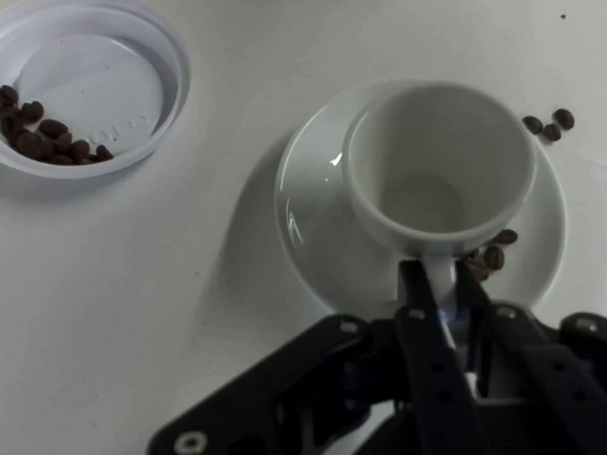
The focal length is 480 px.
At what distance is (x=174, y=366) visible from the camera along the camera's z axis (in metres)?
0.187

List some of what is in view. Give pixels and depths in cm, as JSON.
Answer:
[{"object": "tiny dark brown oval beans", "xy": [30, 146], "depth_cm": 21.2}, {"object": "round white saucer", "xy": [312, 209], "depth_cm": 20.2}, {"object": "handle", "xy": [441, 274], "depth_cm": 14.9}, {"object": "shallow white plastic dish", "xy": [95, 77], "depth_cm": 23.3}]

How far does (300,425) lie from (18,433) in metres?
0.129

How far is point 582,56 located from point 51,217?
270 millimetres

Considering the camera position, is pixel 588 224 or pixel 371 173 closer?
pixel 371 173

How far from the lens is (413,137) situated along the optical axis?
17.9cm

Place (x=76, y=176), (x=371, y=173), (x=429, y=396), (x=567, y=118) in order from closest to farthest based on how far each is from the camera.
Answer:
(x=429, y=396)
(x=371, y=173)
(x=76, y=176)
(x=567, y=118)

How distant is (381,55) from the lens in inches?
9.63

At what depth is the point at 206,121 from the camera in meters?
0.228

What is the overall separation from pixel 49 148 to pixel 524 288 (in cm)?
20.6

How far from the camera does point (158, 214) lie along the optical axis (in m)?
0.210

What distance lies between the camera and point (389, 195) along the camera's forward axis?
0.629 feet

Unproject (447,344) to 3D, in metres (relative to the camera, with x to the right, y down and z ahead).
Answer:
(0.032, 0.026, 0.105)

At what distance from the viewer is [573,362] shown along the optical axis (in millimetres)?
94

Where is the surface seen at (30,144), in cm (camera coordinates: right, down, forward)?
(-11.2, -3.4, 21.2)

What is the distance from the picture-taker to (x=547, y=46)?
25.0 centimetres

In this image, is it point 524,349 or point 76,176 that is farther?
point 76,176

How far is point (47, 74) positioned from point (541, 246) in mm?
231
